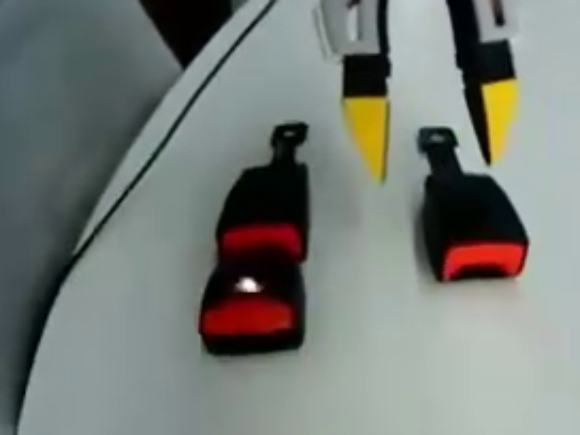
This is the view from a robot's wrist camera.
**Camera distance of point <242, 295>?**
20.6 centimeters

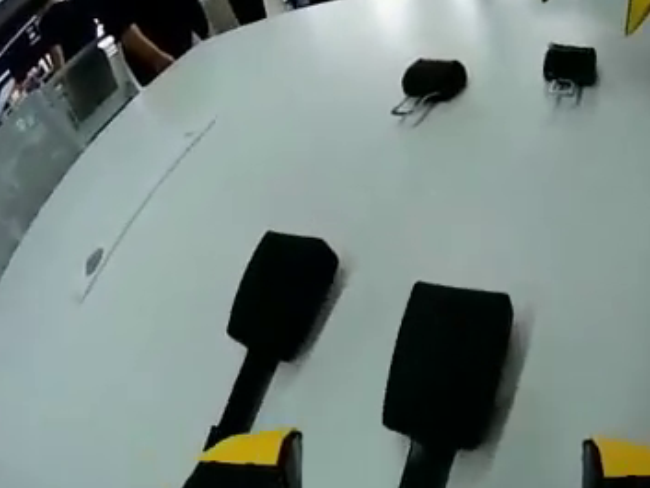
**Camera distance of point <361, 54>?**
44.8 centimeters

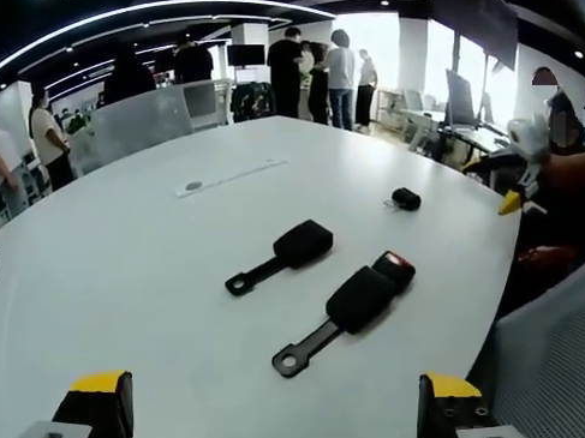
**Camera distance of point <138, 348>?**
22.0 centimeters

